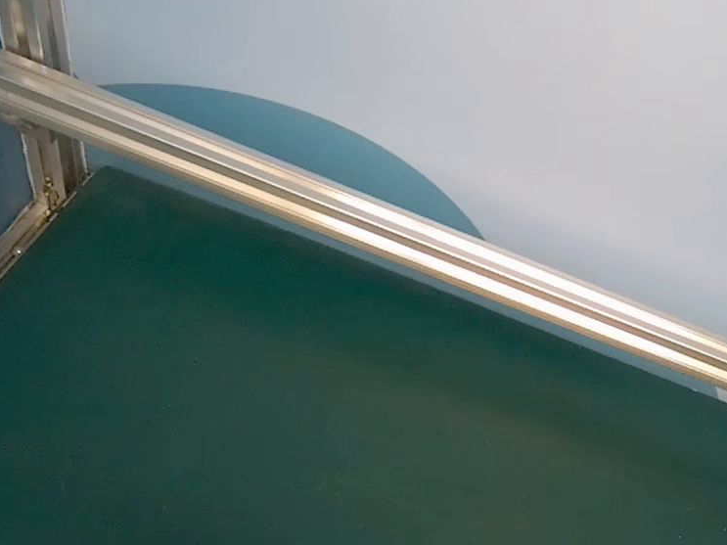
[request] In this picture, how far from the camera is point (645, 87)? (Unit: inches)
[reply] 17.6
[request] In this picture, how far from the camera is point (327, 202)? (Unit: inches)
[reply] 21.2
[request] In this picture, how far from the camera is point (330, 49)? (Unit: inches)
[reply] 19.8
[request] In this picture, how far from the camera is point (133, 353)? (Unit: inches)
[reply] 19.9
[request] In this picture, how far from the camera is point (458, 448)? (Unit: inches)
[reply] 19.6
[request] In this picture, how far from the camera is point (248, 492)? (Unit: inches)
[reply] 17.7
